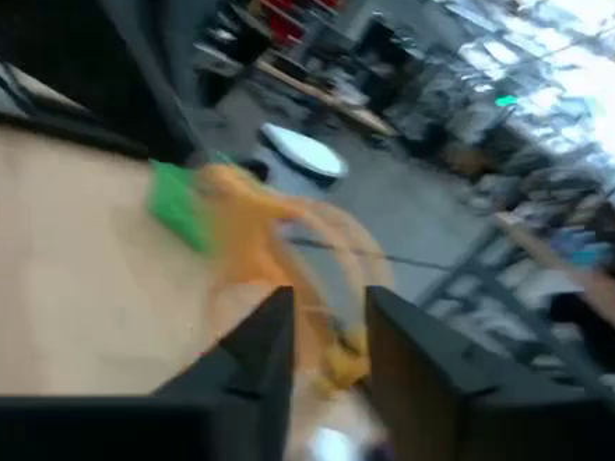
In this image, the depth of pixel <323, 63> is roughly 3.336 m.
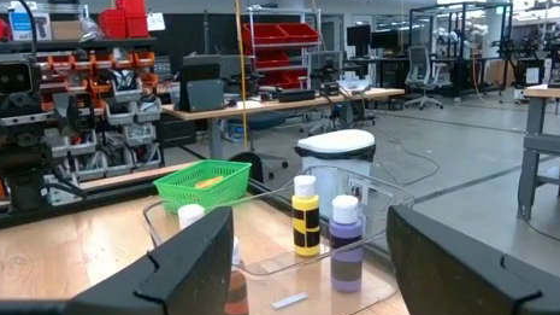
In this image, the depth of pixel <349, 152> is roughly 2.091 m.
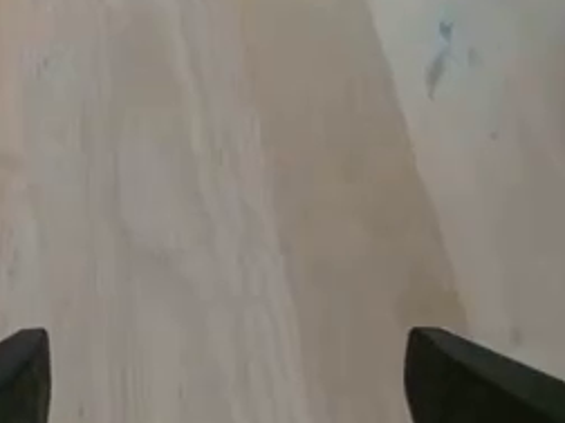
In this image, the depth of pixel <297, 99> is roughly 0.247 m.
